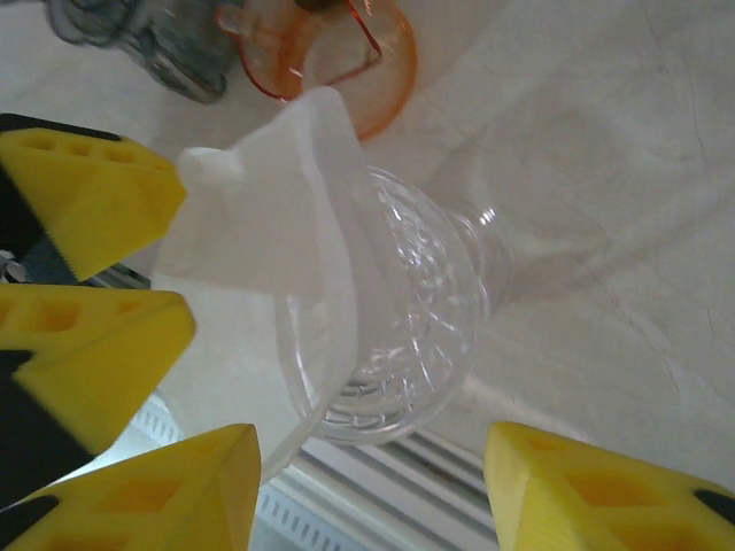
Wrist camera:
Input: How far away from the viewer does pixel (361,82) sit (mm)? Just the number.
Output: 330
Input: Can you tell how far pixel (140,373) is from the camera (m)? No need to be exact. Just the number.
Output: 0.11
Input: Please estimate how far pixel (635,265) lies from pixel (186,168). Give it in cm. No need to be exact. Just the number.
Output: 26
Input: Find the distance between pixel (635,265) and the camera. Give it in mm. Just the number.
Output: 277
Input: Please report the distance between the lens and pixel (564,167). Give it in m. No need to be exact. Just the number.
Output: 0.29
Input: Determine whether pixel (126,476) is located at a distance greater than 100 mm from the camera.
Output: No
